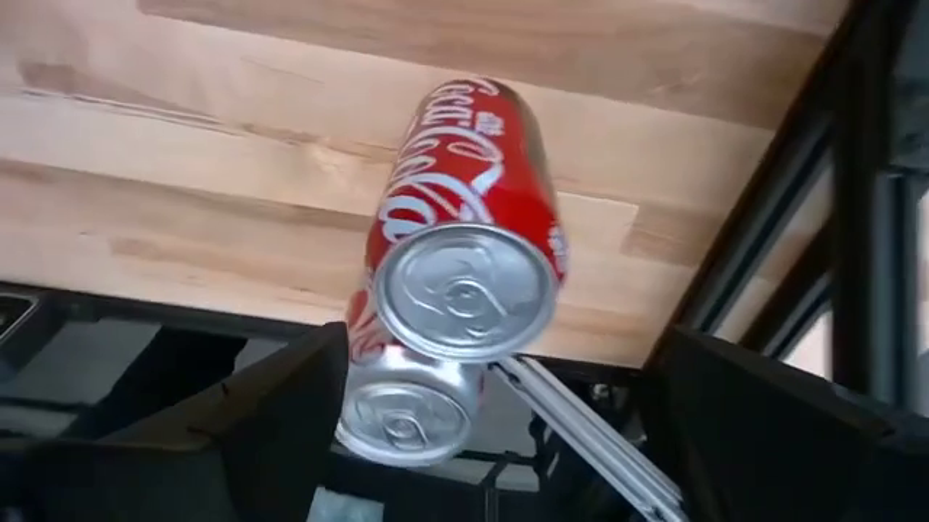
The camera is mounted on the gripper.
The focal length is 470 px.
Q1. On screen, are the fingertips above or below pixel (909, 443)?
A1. The fingertips appear above pixel (909, 443) in the frame.

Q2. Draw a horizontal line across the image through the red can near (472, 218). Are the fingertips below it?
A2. Yes.

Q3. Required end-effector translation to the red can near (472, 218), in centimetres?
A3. Estimate: 1.1cm left, 2.1cm up and 3.0cm forward.

